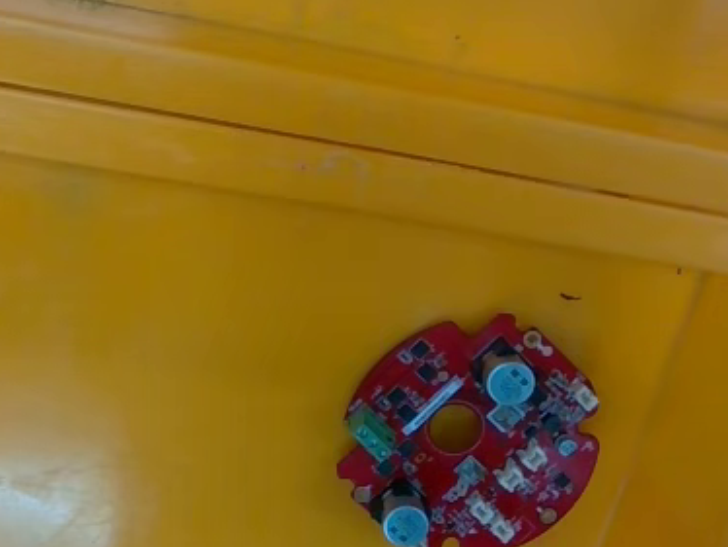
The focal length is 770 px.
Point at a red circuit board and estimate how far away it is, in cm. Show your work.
Pixel: (524, 466)
Edge pixels: (410, 500), (559, 351)
Size in the image = sqrt((559 - 410)^2 + (500 - 351)^2) = 211 px
Actual size: about 7.5 cm
Distance = focal length * actual size / size in the image = 770 * 7.5 / 211 = 27.4 cm
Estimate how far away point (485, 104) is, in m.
0.187
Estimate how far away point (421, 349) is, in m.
0.272
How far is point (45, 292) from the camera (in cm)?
26.0
